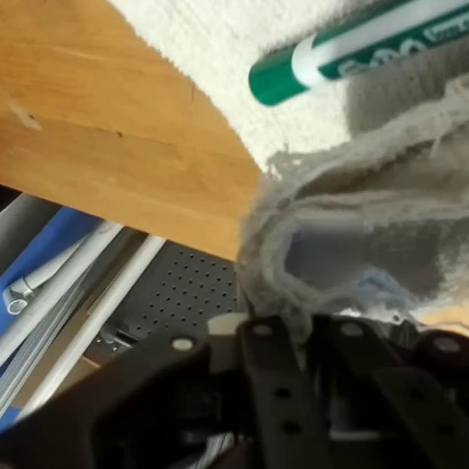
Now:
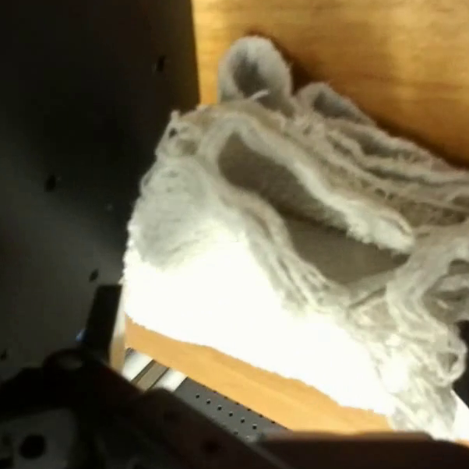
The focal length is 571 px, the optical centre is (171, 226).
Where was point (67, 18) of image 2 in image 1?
out of view
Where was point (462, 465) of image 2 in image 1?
on the gripper
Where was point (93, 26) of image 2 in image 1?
out of view
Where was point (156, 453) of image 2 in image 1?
on the gripper
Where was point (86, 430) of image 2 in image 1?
on the gripper
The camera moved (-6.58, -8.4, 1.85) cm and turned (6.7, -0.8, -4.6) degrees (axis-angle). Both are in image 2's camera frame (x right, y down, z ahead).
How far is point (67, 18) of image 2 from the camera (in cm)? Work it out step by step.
Same point in image 1: out of view, so can't triangulate
Estimated depth ≈ 12.8 cm
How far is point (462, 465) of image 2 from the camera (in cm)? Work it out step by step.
Same point in image 1: it moves with the camera, so can't triangulate
Estimated depth ≈ 8.9 cm
